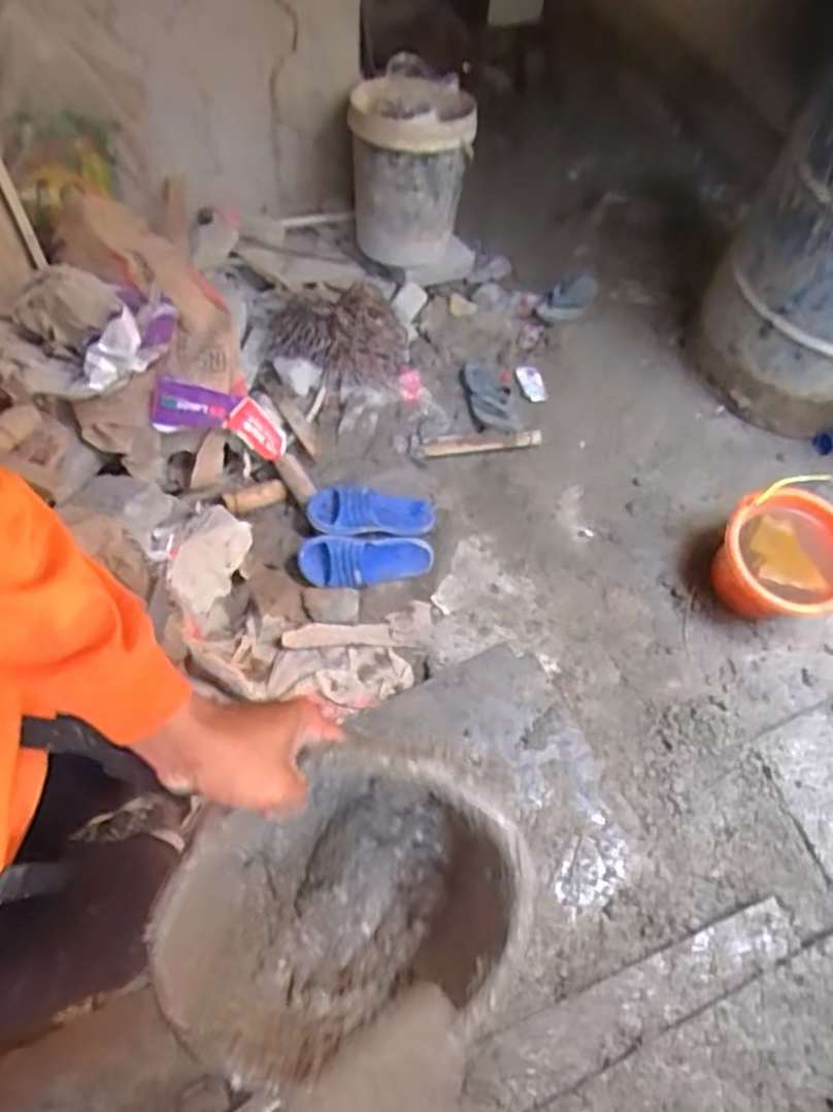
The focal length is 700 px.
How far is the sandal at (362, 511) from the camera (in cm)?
153.6
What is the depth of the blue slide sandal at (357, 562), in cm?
148.6
